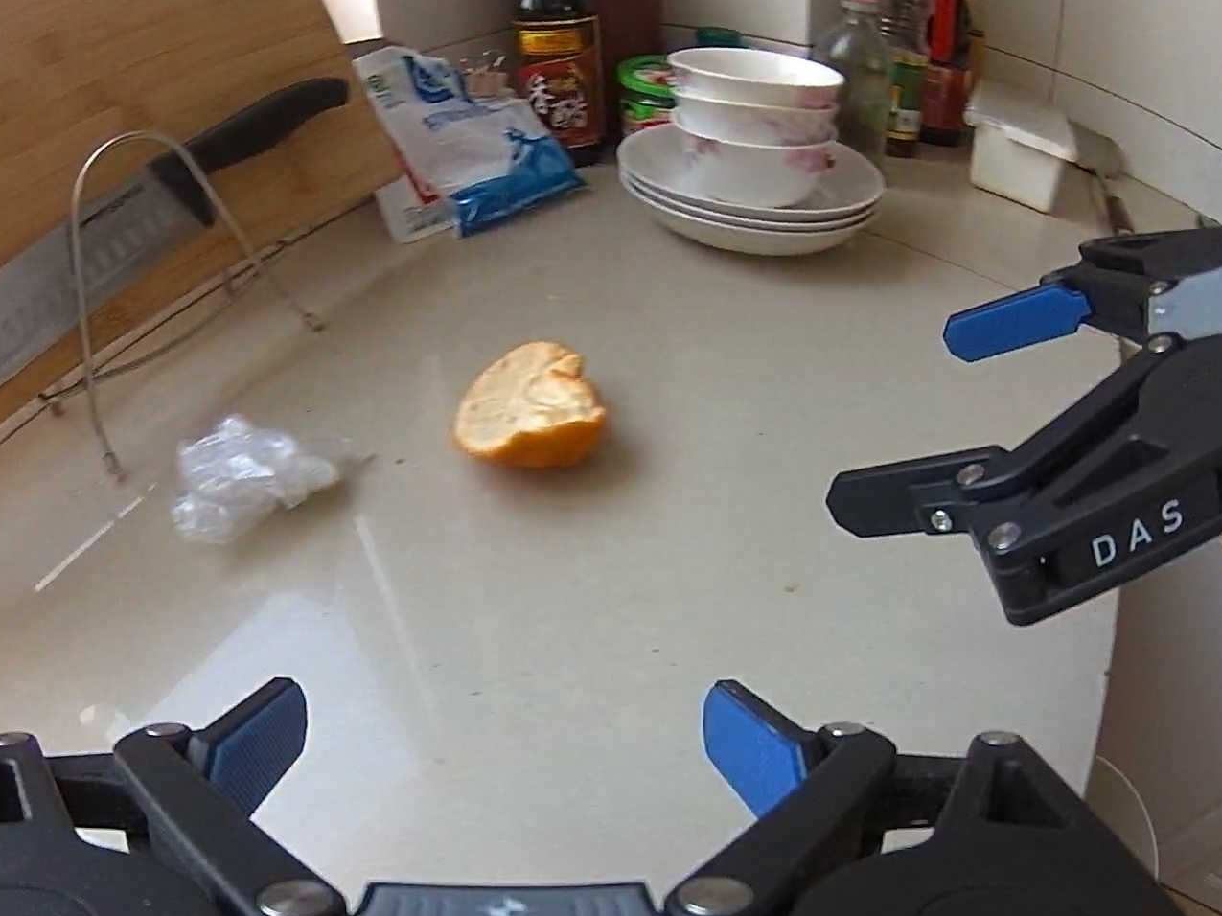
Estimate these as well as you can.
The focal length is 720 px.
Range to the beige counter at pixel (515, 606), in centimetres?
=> 25.9 cm
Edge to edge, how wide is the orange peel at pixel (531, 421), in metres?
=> 0.062 m
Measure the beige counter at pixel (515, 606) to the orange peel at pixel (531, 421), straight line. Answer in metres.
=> 0.075 m
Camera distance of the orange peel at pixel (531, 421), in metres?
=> 0.284 m
